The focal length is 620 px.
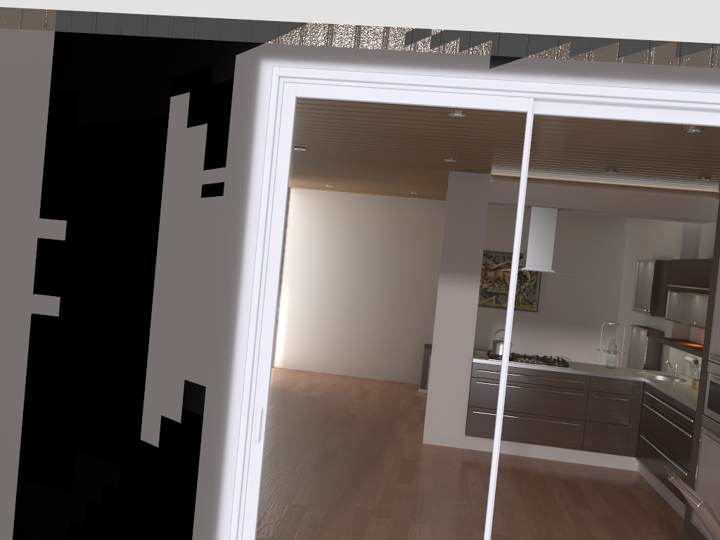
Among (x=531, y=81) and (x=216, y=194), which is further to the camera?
(x=216, y=194)

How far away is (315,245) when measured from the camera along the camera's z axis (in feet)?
30.4

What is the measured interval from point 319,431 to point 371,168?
2.73 m

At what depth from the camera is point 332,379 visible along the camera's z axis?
887 cm

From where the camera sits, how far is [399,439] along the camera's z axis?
6222 millimetres

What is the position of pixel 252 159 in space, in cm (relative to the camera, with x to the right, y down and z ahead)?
(-49, -50, 281)

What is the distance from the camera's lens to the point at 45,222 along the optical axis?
293cm

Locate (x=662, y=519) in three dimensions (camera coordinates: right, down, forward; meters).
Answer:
(2.32, 1.91, 4.77)

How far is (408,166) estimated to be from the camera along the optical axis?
6058 mm

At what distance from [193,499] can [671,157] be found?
3871 mm

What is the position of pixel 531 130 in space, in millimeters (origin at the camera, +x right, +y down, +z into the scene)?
(745, -607, 2712)

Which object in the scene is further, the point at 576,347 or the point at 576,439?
the point at 576,347

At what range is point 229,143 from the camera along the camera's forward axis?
2820 millimetres

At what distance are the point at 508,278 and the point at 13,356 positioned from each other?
7.05m

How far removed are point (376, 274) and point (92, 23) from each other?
258 inches

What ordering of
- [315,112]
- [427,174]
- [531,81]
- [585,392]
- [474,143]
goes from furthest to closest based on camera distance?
[427,174], [585,392], [474,143], [315,112], [531,81]

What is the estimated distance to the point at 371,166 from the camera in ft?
20.8

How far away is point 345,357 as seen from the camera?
30.3 ft

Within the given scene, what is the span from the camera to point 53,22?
2.92 metres

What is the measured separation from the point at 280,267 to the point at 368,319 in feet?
21.0

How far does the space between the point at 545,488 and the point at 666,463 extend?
3.27 ft

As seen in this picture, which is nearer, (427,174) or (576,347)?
(427,174)

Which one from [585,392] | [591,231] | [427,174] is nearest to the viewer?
[585,392]
